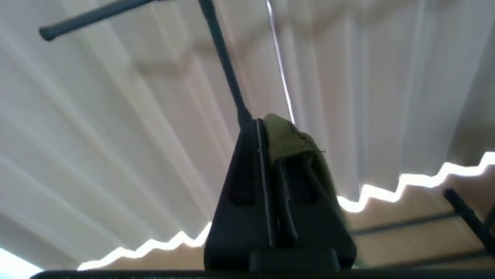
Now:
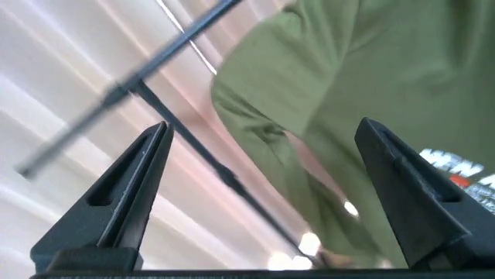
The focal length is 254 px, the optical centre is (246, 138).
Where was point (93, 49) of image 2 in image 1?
out of view
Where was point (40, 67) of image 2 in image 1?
out of view
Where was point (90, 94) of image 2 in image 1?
out of view
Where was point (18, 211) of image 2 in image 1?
[19, 75]
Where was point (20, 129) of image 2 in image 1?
out of view
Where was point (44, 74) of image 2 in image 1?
out of view
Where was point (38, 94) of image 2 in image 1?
out of view
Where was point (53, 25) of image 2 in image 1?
out of view
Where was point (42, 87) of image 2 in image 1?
out of view
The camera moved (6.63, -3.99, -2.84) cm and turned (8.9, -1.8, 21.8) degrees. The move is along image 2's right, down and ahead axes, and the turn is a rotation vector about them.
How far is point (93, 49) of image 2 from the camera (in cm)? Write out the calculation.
Same point in image 1: out of view, so can't triangulate
Depth by eye: about 54.3 cm
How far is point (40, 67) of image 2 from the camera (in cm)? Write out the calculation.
Same point in image 1: out of view, so can't triangulate
Depth by eye: about 52.5 cm
